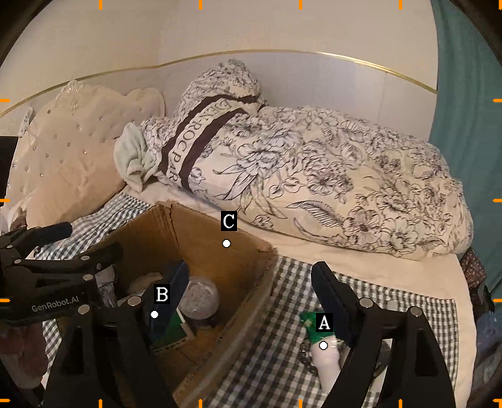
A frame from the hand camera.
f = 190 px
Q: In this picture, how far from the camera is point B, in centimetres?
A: The distance between the lens and point B is 7.1 cm.
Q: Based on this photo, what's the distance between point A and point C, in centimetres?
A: The direct distance between point A and point C works out to 22.3 cm.
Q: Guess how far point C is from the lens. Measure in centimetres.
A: Measured from the camera, point C is 29.0 cm away.
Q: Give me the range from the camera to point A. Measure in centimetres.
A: Point A lies at roughly 22.9 cm from the camera.
